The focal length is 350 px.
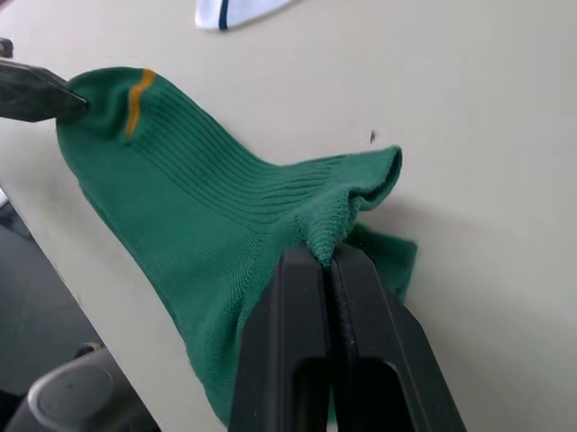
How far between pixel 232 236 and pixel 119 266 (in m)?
0.102

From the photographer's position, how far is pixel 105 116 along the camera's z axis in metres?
0.219

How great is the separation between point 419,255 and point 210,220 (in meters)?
0.099

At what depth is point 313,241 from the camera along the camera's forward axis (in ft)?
0.273

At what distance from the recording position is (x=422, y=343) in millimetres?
60

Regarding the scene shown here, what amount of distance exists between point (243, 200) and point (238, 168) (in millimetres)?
26

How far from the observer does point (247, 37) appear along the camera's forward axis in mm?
303

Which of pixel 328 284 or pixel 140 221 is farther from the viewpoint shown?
pixel 140 221

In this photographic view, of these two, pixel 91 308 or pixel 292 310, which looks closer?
pixel 292 310

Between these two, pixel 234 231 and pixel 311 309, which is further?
pixel 234 231

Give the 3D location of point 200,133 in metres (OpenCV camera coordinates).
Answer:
(-0.051, -0.046, 0.203)

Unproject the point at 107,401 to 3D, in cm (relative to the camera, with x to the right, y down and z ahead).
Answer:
(-15.9, 16.5, 30.8)

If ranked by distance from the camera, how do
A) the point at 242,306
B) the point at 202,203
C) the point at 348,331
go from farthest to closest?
the point at 202,203, the point at 242,306, the point at 348,331

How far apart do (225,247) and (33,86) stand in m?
0.159

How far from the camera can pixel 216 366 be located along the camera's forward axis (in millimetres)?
125

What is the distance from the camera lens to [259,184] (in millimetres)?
177

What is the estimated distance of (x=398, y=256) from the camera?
0.148 m

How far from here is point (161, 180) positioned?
0.201 m

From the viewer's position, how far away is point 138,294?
20.5 cm

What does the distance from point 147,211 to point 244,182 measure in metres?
0.057

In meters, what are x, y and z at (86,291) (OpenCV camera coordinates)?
(-0.126, 0.048, 0.218)

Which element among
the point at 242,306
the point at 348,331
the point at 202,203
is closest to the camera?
the point at 348,331

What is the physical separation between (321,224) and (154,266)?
112 mm
